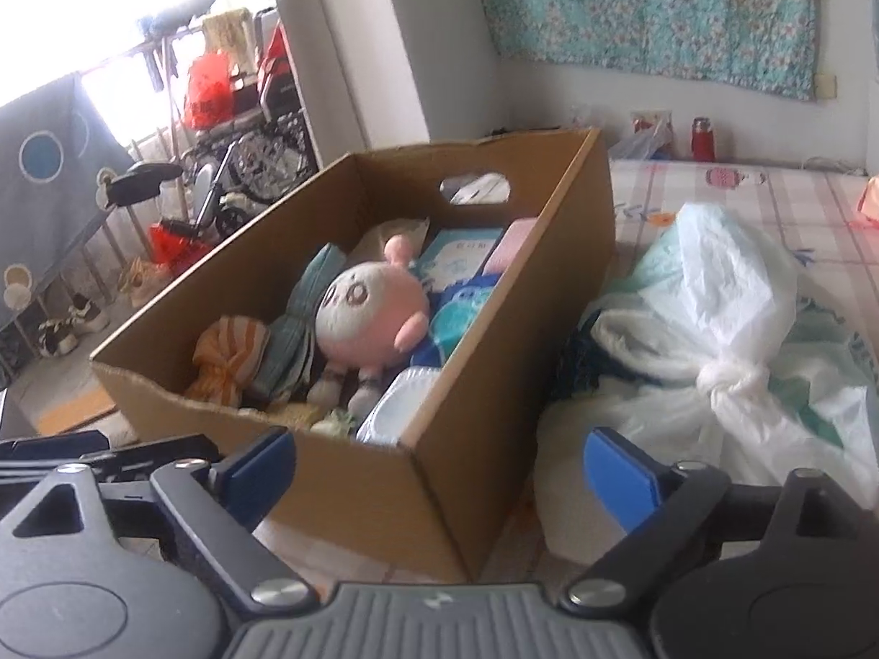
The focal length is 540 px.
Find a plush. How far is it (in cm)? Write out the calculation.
Pixel: (372, 316)
Endpoints: (323, 296), (407, 356)
Apparent size = √((407 - 323)² + (356 - 296)²) = 103 px
Actual size ≈ 7.8 cm
Distance = focal length · actual size / apparent size = 540 · 7.8 / 103 = 40.9 cm
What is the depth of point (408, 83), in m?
1.594
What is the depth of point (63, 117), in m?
1.675
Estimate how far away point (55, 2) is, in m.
1.625
